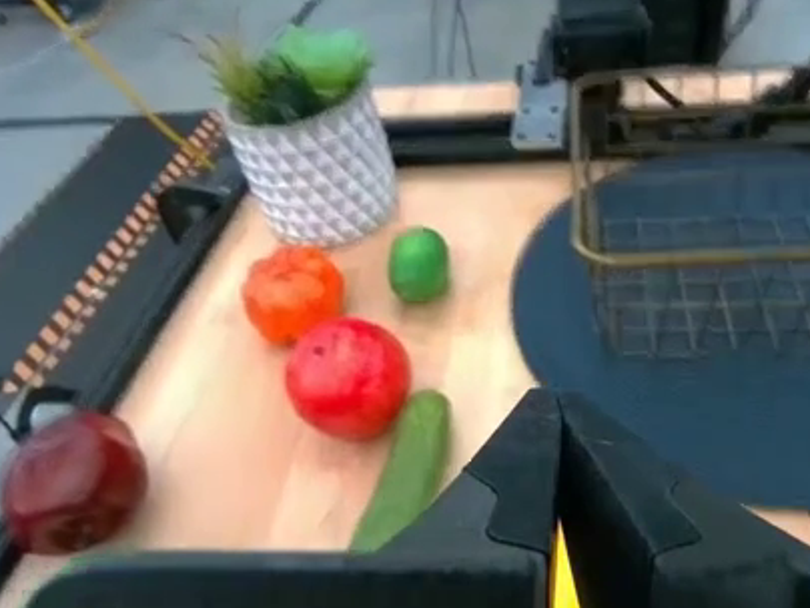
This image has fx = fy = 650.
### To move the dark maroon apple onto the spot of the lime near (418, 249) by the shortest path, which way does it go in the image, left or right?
right

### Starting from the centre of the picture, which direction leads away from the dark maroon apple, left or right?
right

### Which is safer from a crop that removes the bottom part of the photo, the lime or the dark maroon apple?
the lime

